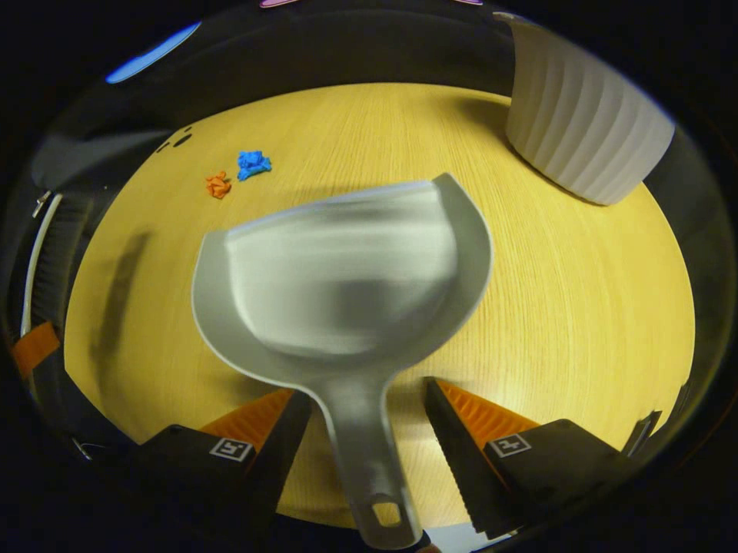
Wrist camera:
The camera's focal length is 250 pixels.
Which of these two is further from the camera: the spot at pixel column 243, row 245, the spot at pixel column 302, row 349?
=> the spot at pixel column 243, row 245
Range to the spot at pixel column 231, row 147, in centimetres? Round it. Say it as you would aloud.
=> twenty-seven centimetres
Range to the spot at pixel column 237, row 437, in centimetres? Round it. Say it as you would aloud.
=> seven centimetres
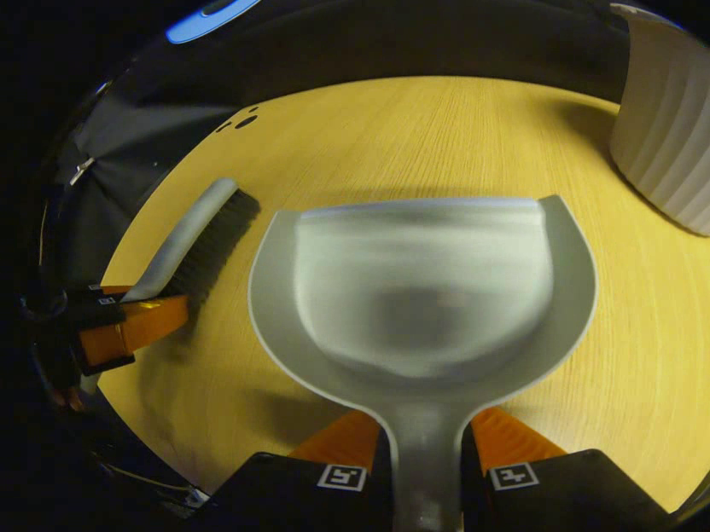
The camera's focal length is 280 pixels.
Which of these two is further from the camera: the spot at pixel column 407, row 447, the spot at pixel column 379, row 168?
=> the spot at pixel column 379, row 168
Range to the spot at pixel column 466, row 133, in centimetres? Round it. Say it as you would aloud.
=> twenty-four centimetres
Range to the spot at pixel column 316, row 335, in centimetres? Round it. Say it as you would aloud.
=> sixteen centimetres
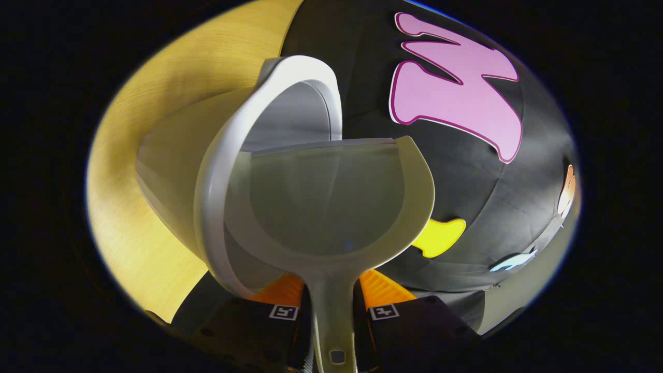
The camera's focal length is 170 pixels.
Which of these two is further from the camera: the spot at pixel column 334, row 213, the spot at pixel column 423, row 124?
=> the spot at pixel column 423, row 124
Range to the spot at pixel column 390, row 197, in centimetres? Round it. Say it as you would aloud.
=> sixteen centimetres
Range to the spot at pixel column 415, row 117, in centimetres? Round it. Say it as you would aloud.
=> twenty-seven centimetres
